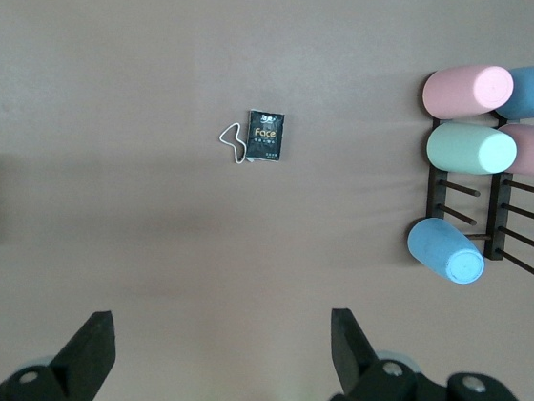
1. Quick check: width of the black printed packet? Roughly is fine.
5 centimetres.
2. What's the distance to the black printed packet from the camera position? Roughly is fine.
57 centimetres.
